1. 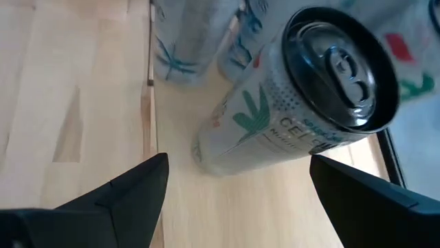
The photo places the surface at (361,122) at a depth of 9 cm.
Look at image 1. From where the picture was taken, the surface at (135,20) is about 40 cm away.
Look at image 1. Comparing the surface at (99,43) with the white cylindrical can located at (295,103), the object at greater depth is the surface at (99,43).
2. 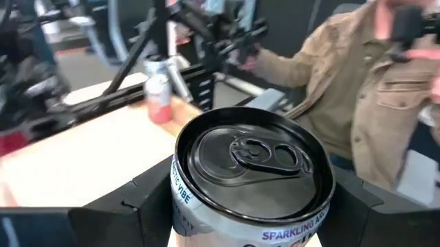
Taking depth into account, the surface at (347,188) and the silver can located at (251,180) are 3 cm apart.
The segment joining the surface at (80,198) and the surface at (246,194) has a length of 27 cm.
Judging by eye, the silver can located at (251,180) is 8 cm from the camera.
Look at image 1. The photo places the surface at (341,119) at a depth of 9 cm.
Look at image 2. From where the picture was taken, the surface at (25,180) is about 27 cm away.
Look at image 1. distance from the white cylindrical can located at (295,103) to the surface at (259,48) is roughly 11 cm
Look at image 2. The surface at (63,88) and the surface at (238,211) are 43 cm apart.
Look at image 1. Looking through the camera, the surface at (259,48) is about 19 cm away.
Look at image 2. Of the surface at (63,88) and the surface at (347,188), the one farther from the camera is the surface at (63,88).
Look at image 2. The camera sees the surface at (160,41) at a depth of 67 cm.
